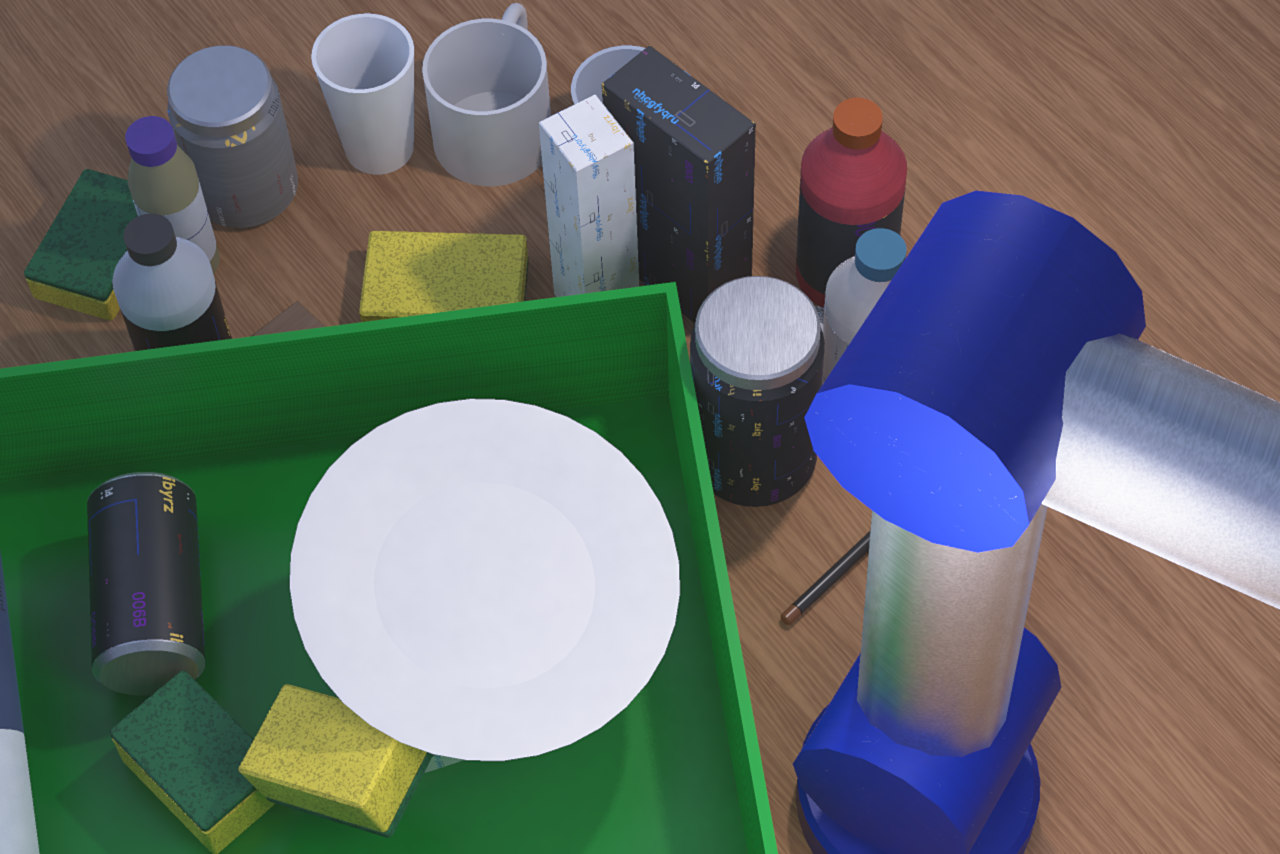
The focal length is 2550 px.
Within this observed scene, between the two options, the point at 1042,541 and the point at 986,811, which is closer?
the point at 986,811

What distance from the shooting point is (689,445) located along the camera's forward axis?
4.969 feet

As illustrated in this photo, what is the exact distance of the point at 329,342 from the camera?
5.039ft

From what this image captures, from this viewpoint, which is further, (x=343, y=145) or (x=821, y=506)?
(x=343, y=145)

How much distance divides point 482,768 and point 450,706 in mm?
94

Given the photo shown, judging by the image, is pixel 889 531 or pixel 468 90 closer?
pixel 889 531

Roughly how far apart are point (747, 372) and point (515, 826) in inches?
11.68

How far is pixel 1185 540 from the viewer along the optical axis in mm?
1072

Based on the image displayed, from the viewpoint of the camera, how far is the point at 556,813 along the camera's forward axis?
4.891 feet

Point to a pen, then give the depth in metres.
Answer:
[826,580], 1.561 metres

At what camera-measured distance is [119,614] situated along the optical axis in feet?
4.900

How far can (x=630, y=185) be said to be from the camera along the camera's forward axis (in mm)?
1555

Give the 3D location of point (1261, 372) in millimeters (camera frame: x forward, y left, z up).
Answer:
(1643, -400, 35)

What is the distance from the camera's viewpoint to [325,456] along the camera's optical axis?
1.622 meters

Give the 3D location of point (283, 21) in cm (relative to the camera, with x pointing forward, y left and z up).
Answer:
(181.7, 25.4, 28.9)

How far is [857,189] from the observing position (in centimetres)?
157.2

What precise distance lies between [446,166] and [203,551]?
327 mm

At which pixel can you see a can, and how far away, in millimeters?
(144, 582), 1503 millimeters

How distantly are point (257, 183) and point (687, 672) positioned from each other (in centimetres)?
44.1
